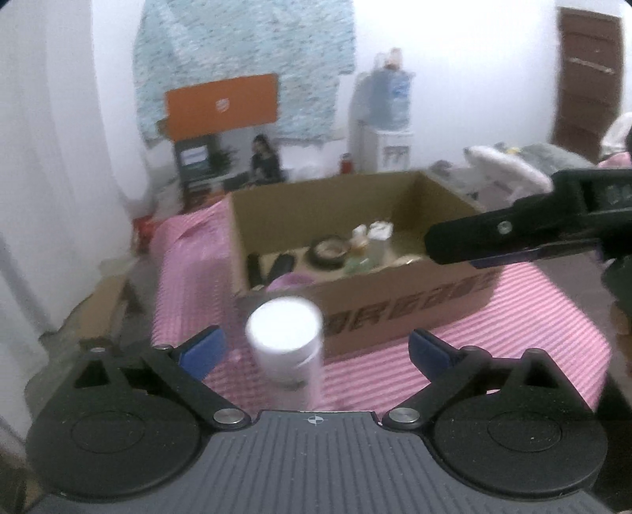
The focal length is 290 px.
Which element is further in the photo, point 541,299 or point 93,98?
point 93,98

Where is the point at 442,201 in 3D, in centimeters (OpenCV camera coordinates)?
(18.2, -8.7, 39.9)

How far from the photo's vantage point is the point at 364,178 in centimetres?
42.0

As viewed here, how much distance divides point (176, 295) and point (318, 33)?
174.7 cm

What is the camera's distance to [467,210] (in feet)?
1.14

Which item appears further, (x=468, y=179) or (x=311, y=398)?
(x=468, y=179)

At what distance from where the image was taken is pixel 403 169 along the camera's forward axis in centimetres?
182.2

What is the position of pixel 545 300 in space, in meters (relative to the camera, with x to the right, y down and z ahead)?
(0.340, 0.058, 0.343)

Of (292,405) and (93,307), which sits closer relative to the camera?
(292,405)

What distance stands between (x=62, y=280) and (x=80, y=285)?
11.8 centimetres

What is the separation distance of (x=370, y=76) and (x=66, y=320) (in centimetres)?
208.7

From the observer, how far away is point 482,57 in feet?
5.30

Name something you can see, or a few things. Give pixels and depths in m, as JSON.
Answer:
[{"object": "white-capped bottle", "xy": [285, 340], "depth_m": 0.192}, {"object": "cardboard box", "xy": [415, 312], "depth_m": 0.288}, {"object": "pink checked cloth", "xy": [533, 316], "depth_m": 0.320}]

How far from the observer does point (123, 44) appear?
1.00 meters

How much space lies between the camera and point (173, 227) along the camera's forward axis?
499 mm

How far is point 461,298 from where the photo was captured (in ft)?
0.99

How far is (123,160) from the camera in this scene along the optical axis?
3.841 feet

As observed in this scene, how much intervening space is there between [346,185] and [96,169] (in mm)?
1224
